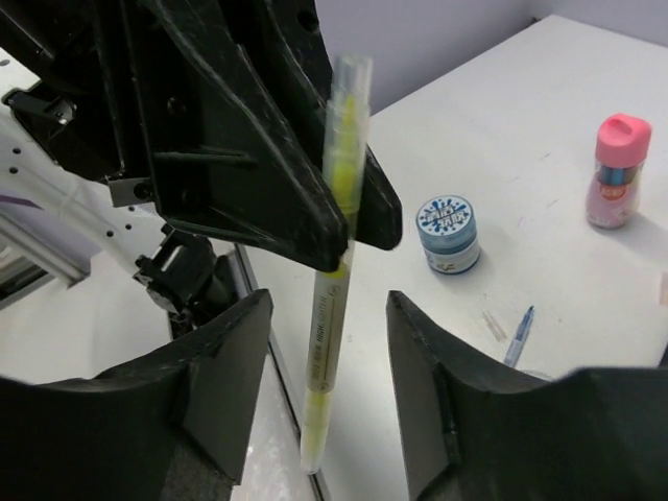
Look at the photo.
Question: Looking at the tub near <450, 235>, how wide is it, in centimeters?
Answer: 6.0 centimeters

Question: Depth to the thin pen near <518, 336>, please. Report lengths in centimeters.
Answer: 40.6 centimeters

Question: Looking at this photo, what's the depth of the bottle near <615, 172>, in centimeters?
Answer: 38.9 centimeters

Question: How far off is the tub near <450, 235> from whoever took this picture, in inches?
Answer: 17.1 inches

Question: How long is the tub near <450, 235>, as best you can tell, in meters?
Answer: 0.090 meters

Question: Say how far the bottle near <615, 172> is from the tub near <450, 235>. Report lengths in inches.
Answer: 6.5 inches

